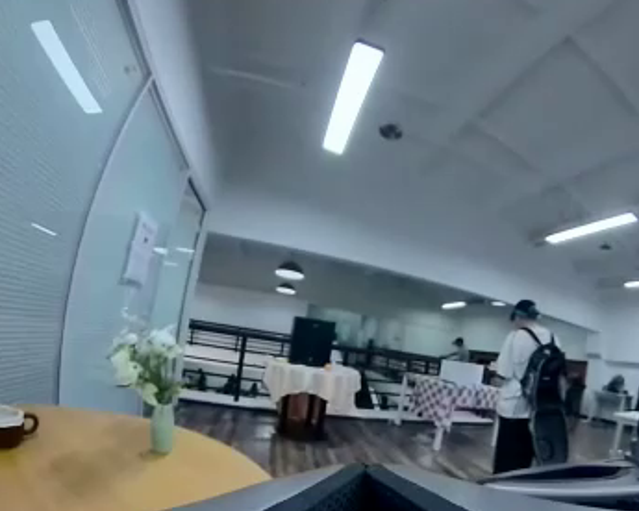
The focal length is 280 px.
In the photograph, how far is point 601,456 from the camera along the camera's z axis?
6.320 ft

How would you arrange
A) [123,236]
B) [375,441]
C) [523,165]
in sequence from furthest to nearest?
[523,165], [375,441], [123,236]

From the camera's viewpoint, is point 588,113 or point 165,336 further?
point 588,113

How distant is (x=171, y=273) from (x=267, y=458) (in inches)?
74.67

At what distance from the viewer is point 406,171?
404.9 centimetres

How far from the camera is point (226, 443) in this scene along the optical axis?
2.051 m

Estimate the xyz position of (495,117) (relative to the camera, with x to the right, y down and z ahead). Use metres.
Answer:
(1.882, -1.653, 2.767)

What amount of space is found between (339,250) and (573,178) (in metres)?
3.365

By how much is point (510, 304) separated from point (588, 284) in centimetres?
261.4

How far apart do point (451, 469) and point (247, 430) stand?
205.6 centimetres

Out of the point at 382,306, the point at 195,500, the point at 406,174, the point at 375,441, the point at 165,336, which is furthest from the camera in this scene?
the point at 382,306

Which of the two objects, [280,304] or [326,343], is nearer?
[326,343]

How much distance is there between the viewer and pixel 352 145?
3.829 metres

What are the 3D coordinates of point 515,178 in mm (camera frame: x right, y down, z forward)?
(2679, -1214, 3449)

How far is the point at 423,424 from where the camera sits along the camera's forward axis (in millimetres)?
3298

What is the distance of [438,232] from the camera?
13.578 ft

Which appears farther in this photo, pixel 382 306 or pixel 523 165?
pixel 382 306

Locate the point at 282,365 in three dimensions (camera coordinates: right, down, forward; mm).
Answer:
(-353, 975, 2393)

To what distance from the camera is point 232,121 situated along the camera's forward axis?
347.0 centimetres

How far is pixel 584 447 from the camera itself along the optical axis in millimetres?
2287

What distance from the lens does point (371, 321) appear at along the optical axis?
4.883 m

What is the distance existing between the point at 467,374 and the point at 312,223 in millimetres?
2751

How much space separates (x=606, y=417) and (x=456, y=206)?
5.480 m
